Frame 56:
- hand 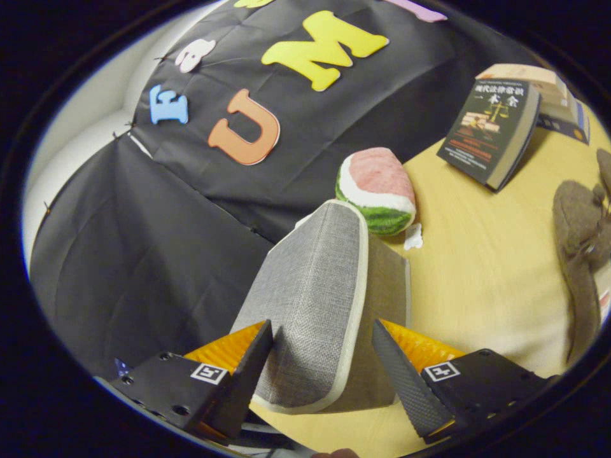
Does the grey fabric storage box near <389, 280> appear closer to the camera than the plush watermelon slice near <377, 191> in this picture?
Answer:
yes
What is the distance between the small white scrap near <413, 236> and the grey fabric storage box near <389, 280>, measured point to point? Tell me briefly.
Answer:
Looks like 138 mm.
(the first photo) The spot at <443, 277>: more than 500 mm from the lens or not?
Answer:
no
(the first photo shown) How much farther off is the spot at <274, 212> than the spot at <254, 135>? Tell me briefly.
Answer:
238 mm more distance.
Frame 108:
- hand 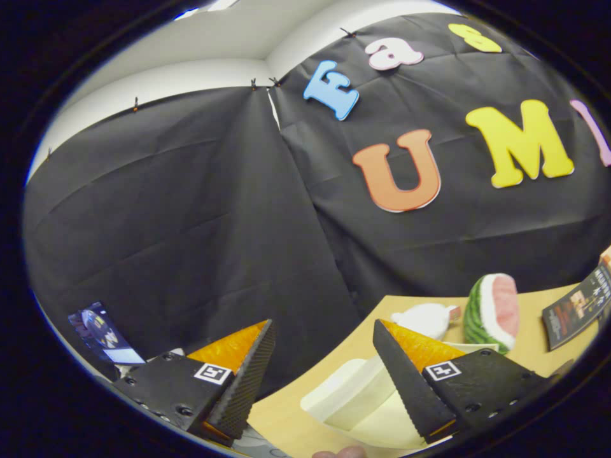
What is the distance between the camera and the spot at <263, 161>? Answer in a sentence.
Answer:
It's roughly 875 mm from the lens.
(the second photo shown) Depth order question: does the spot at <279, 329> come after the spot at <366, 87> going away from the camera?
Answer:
yes
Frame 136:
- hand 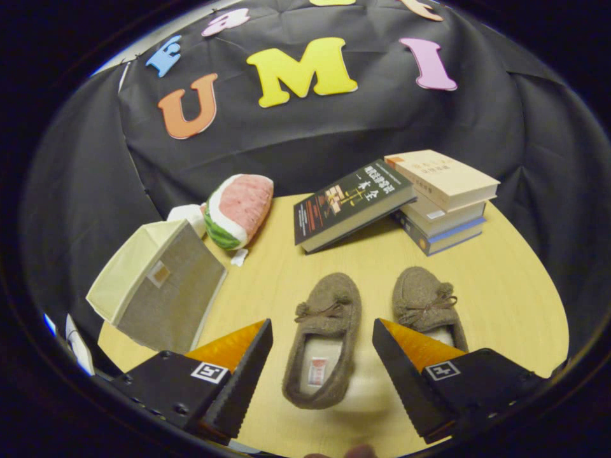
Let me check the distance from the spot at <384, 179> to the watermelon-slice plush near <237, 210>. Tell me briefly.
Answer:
roughly 334 mm
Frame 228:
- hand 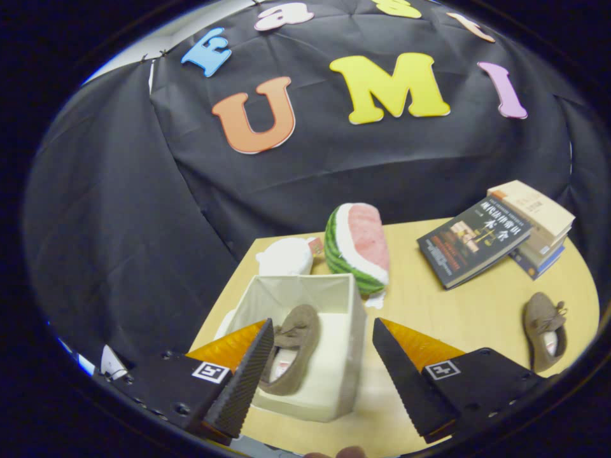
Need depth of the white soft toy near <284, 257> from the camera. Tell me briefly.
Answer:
Roughly 502 mm from the viewpoint.
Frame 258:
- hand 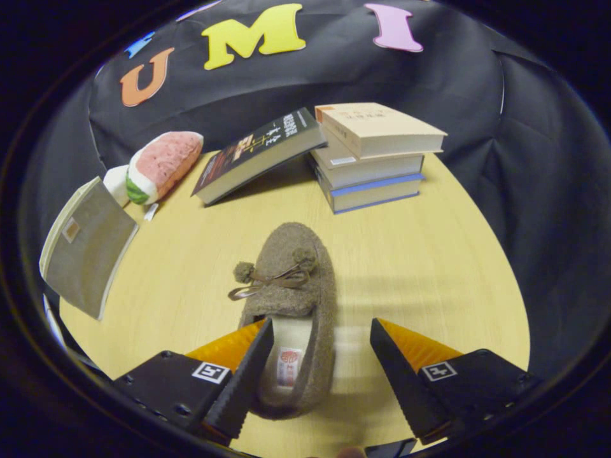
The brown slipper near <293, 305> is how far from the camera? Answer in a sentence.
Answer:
It's 155 mm away.
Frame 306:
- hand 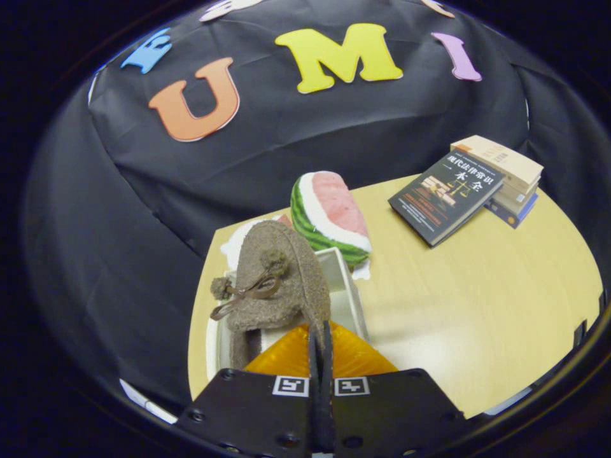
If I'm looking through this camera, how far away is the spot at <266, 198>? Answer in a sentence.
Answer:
It's 742 mm away.
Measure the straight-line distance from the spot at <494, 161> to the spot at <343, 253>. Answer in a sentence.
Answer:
My estimate is 490 mm.
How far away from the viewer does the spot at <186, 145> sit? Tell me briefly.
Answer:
Around 568 mm.
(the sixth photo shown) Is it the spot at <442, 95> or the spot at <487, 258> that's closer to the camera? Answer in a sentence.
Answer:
The closer one is the spot at <487, 258>.
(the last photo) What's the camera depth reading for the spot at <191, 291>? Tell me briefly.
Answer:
824 mm or so.
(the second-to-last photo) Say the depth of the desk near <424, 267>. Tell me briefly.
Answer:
215 mm, roughly.
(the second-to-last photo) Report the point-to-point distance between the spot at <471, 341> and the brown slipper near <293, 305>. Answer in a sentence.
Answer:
That's roughly 196 mm.
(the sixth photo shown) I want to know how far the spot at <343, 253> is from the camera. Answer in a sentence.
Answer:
Its depth is about 364 mm.
